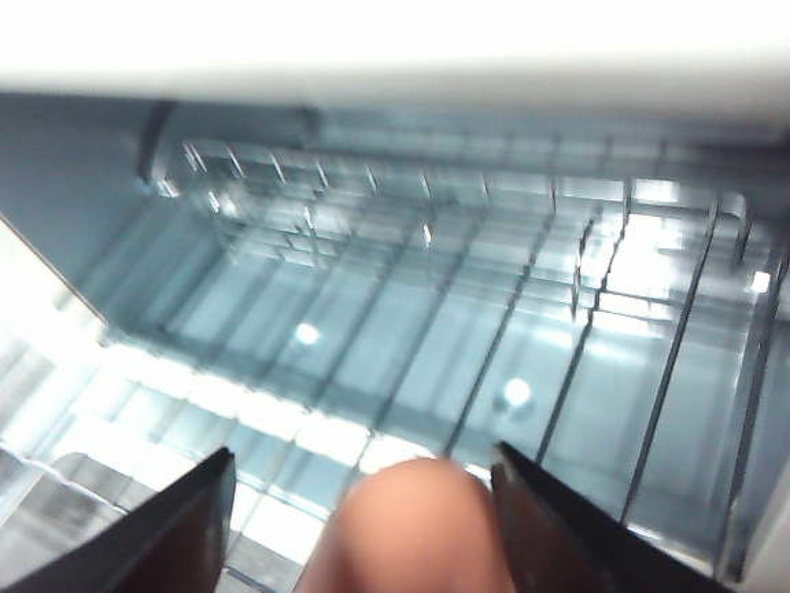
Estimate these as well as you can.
(1) Compute the lateral displacement of the egg @ (402, 553) from the center of the fingertips.
Solution: right: 0.006m
(2) Estimate how far from the lens the egg @ (402, 553) is.
(A) 0.239m
(B) 0.052m
(C) 0.111m
(D) 0.515m
Solution: C
(3) What's the gripper-frame vertical offset between the gripper's line and the egg @ (402, 553)?
Solution: down: 0.008m
